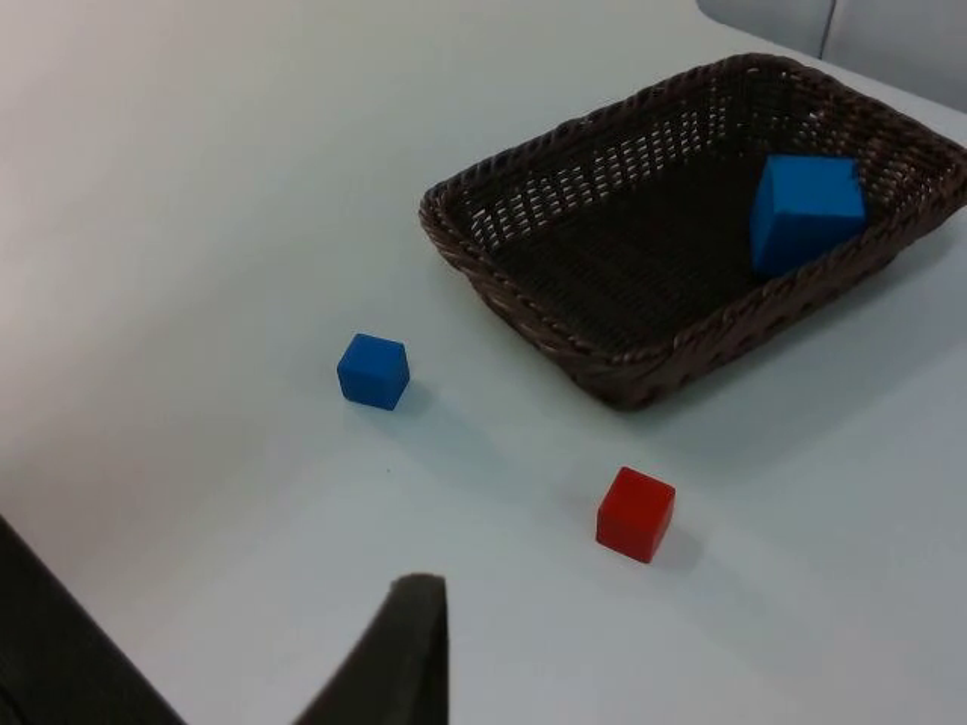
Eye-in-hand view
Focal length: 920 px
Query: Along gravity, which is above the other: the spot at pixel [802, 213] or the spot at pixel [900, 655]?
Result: the spot at pixel [802, 213]
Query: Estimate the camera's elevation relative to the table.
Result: about 15.3in
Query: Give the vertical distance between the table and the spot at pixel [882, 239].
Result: about 2.5in
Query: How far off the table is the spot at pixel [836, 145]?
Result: about 1.6in
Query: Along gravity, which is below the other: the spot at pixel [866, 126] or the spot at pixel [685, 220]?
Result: the spot at pixel [685, 220]
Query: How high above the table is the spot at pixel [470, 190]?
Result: about 2.4in
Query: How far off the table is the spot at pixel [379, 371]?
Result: about 1.1in
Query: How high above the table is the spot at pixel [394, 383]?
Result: about 0.6in
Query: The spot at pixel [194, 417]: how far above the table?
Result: about 0.0in
